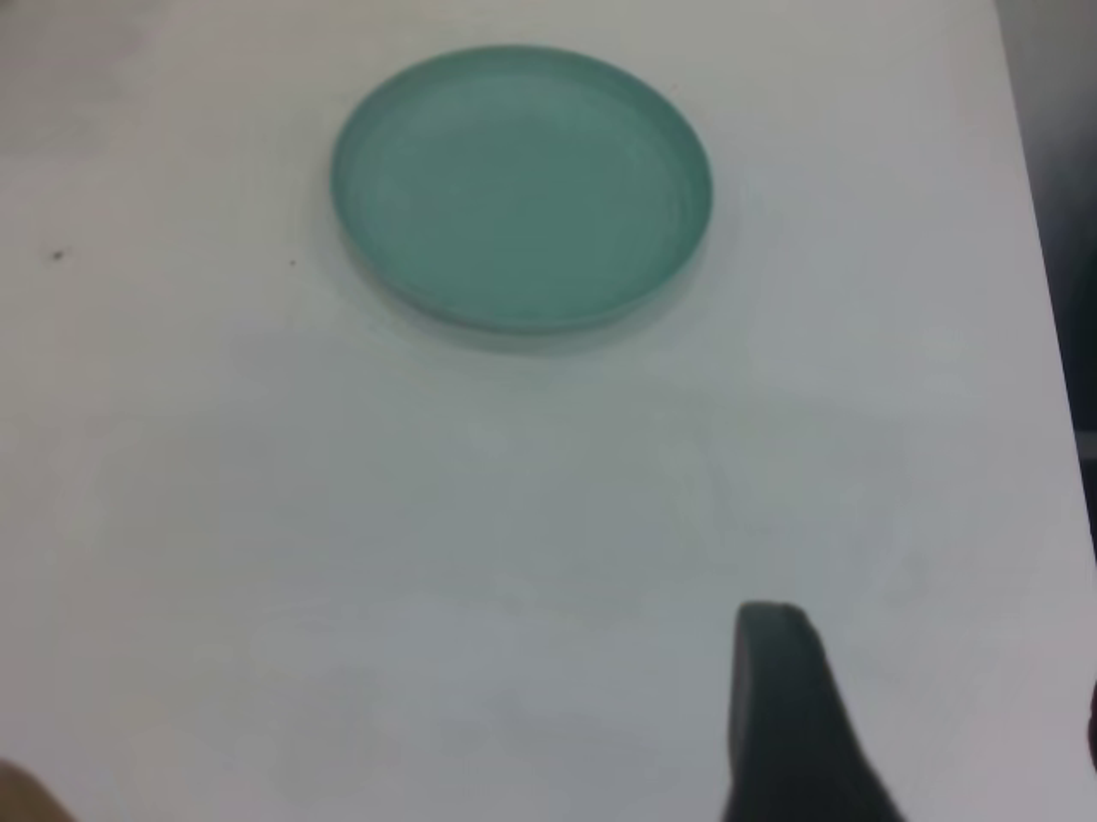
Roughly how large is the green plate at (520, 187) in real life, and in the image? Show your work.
Real size ≈ 20.5 cm
Opposite edges: (333, 189), (712, 189)
Size in pixels = 712 - 333 = 379 px
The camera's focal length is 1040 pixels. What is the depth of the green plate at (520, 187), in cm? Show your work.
Depth = focal length * real size / size in pixels = 1040 * 20.5 / 379 = 56.3 cm
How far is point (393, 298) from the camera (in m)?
0.537
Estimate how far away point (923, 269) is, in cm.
56.9
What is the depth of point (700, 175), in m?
0.580
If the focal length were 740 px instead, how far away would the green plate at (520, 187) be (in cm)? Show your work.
Depth = focal length * real size / size in pixels = 740 * 20.5 / 379 = 40.0 cm
